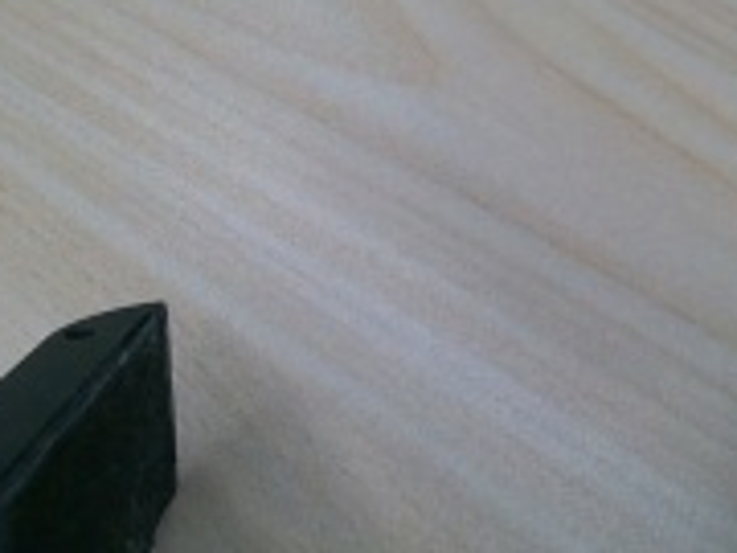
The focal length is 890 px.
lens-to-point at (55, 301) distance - 12.0 centimetres.
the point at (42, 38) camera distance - 14.3 centimetres.
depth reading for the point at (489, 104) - 13.3 centimetres.
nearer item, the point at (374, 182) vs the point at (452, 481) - The point at (452, 481).
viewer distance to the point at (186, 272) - 12.1 centimetres.
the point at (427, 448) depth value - 10.7 centimetres.
